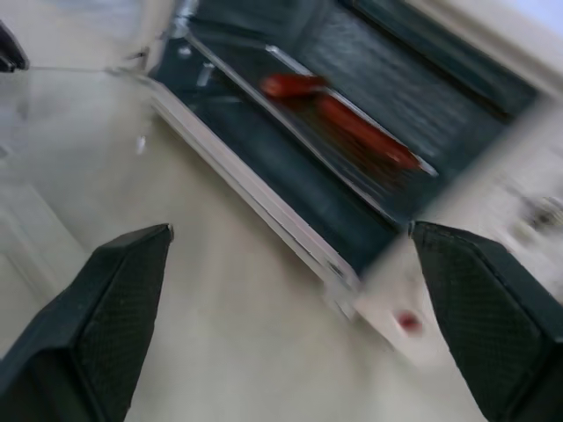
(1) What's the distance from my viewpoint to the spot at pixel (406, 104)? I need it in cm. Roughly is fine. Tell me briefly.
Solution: Somewhere near 37 cm.
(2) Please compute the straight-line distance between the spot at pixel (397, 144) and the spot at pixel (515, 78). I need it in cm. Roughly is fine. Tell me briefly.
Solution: Close to 13 cm.
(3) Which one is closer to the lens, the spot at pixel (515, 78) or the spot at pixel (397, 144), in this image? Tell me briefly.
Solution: The spot at pixel (515, 78) is closer to the camera.
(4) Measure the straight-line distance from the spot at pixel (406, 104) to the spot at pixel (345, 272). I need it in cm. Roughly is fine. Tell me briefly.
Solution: Around 23 cm.
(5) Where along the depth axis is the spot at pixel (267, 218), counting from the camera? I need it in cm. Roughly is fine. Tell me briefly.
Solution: Around 26 cm.
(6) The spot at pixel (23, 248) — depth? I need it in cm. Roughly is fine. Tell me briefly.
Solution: It's 21 cm away.
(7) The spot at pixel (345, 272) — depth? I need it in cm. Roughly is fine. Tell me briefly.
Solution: The camera is 24 cm from the spot at pixel (345, 272).
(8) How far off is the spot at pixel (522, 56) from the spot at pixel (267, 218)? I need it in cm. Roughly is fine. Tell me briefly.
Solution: Roughly 17 cm.
